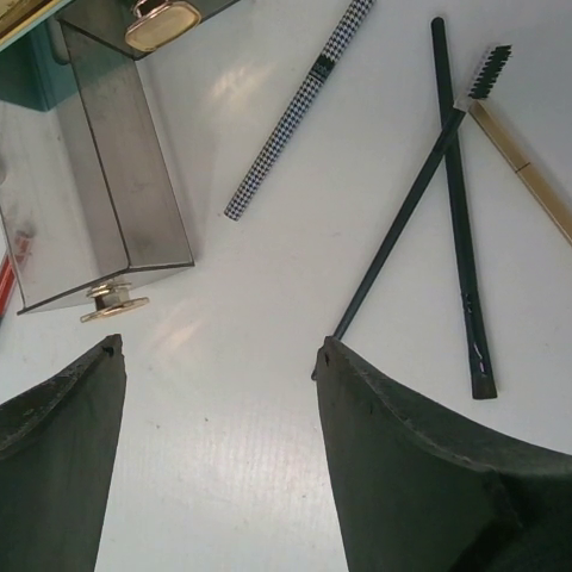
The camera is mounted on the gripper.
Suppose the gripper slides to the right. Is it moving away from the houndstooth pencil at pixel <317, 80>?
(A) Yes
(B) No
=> B
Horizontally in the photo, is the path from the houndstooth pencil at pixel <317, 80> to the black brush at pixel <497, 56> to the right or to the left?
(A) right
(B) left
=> A
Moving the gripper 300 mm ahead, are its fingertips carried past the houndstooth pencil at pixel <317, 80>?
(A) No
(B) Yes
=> B
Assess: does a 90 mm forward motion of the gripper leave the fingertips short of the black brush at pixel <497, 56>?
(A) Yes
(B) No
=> A
